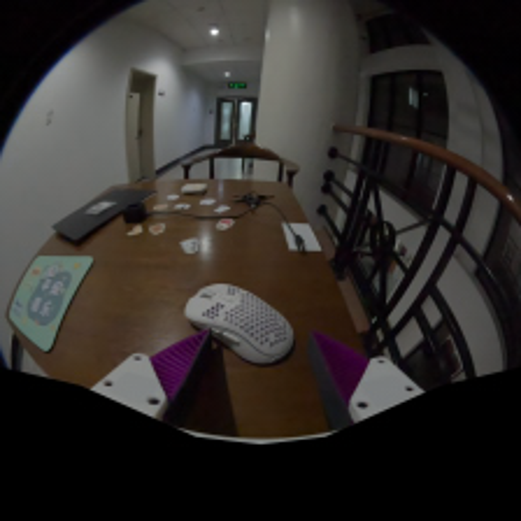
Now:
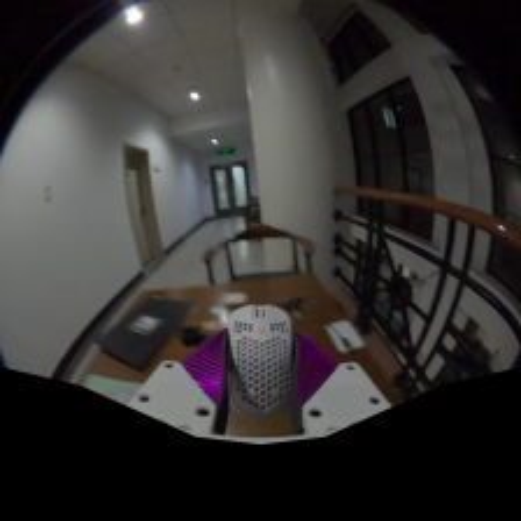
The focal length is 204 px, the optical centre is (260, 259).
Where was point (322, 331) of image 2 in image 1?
[276, 226]
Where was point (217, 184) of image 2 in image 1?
[222, 116]
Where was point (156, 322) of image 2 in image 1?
[111, 204]
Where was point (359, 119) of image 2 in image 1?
[381, 87]
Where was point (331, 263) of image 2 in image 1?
[318, 201]
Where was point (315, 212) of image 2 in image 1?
[310, 144]
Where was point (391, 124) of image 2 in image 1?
[413, 103]
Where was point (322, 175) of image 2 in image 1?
[324, 111]
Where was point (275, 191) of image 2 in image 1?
[273, 117]
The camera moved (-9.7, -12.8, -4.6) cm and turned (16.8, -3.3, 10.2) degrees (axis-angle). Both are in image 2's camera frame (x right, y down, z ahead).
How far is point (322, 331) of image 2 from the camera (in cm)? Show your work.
In image 1: (276, 226)
Lens distortion: too large to triangulate
Depth by eye ≈ 46.3 cm
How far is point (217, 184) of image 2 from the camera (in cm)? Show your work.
In image 1: (222, 116)
Lens distortion: too large to triangulate
Depth by eye ≈ 634.7 cm
